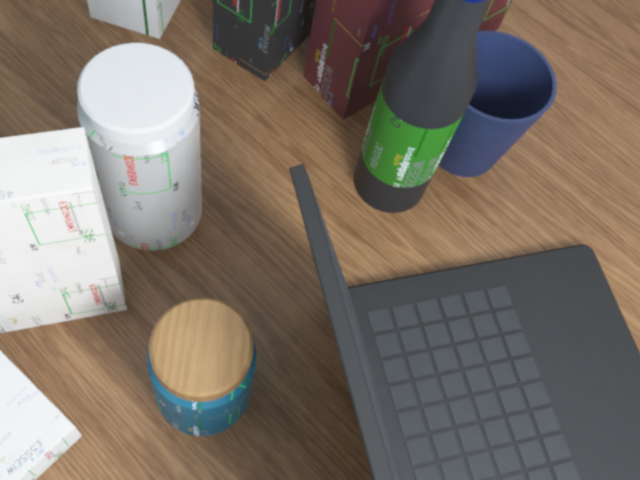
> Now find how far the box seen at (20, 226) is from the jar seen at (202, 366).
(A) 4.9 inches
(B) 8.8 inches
A
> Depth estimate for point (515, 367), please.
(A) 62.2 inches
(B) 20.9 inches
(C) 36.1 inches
B
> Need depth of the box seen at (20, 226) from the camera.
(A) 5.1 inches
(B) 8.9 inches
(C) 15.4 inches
C
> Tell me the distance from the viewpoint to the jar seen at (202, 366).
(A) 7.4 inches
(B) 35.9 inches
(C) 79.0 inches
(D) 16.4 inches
D
